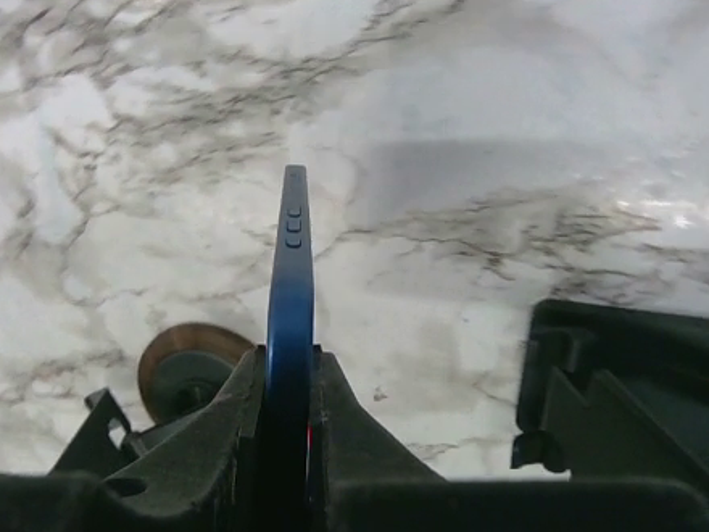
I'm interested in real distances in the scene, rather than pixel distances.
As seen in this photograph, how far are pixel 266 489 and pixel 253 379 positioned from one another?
1.34 inches

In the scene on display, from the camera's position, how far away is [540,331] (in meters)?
0.29

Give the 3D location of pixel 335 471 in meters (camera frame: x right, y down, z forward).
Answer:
(-0.002, 0.025, 0.077)

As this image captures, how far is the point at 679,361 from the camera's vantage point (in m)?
0.28

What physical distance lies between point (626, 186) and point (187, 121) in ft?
0.64

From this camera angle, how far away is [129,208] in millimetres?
325

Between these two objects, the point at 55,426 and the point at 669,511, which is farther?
the point at 55,426

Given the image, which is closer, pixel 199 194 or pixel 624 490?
pixel 624 490

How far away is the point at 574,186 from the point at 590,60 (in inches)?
1.95

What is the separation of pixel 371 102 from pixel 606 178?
0.10 meters

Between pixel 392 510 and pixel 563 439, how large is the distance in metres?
0.25

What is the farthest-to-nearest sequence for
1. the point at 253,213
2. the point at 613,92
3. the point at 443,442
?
the point at 443,442, the point at 253,213, the point at 613,92

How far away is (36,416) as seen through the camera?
0.41 meters

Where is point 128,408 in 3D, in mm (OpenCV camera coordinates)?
(-140, 88, 382)

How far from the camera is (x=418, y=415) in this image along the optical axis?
330 mm

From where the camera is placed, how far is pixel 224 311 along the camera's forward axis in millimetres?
335

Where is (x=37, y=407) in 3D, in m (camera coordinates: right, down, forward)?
(-0.209, 0.093, 0.403)

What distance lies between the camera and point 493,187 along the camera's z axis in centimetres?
27.5

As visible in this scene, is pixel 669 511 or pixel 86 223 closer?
pixel 669 511

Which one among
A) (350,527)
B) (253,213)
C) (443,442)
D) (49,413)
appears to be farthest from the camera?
(49,413)

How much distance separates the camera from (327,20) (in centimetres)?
26.4

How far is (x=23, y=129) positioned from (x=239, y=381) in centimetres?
27.1

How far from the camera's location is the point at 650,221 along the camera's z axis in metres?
0.27
